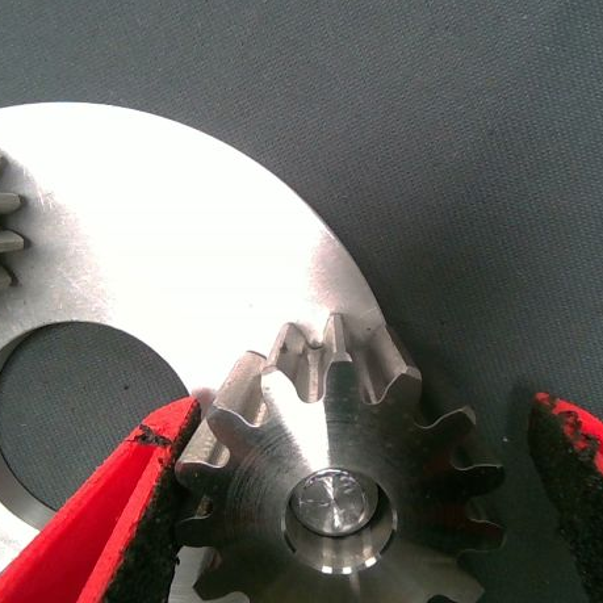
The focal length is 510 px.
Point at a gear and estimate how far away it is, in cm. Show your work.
Position in the image: (336, 494)
Edge pixels: (180, 459), (467, 459)
Apparent size = 467 - 180 = 287 px
Physical size ≈ 4.3 cm
Distance from the camera = focal length * physical size / apparent size = 510 * 4.3 / 287 = 7.6 cm
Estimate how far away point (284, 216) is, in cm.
9.6
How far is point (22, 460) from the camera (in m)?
0.109
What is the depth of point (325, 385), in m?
0.074
